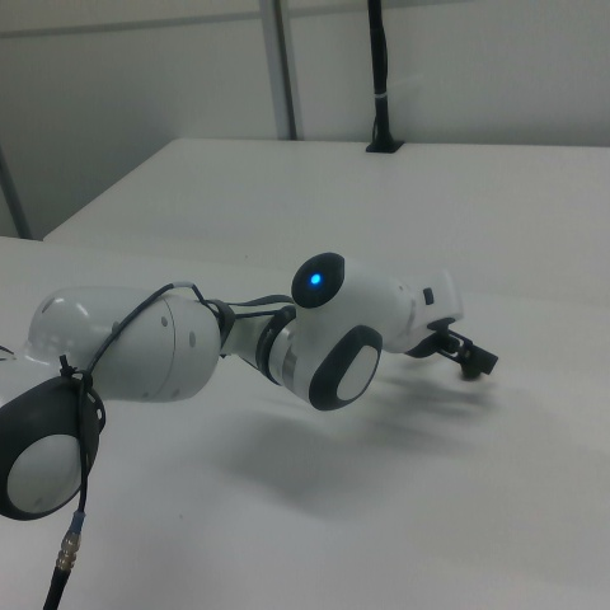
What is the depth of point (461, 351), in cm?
97.9
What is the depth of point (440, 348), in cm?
98.4
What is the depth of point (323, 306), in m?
0.836
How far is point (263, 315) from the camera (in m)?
0.934
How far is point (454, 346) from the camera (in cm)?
99.0
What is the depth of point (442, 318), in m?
0.903
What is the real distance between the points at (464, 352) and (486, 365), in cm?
4.8
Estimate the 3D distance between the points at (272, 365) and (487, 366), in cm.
29.8
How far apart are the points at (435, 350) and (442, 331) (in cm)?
2.7
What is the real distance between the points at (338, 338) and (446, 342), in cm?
20.2
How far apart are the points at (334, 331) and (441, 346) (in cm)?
20.3
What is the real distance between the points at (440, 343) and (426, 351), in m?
0.021
